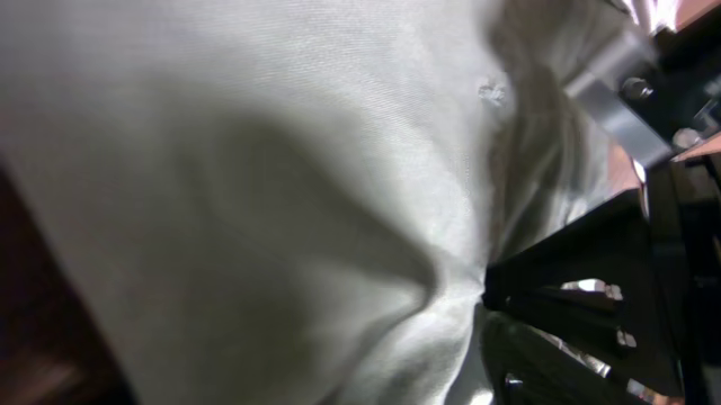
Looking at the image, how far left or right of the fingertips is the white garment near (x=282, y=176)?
2.4 centimetres left, roughly.
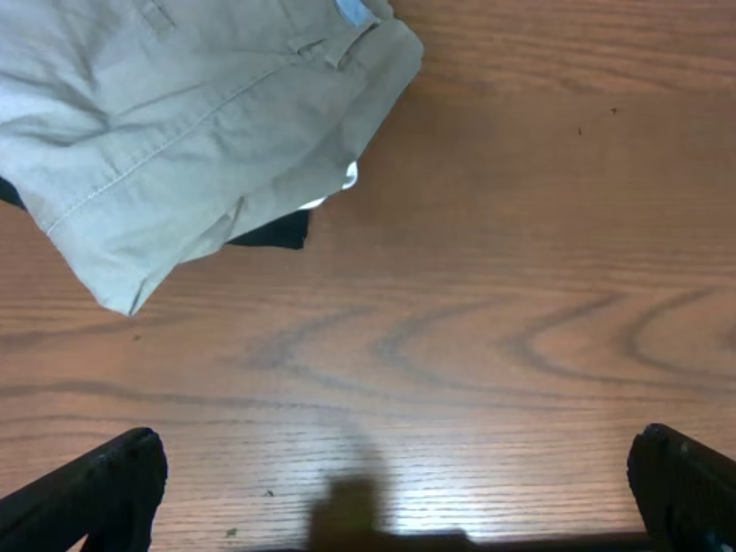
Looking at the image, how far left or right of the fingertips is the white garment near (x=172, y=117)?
12.7 centimetres left, roughly.
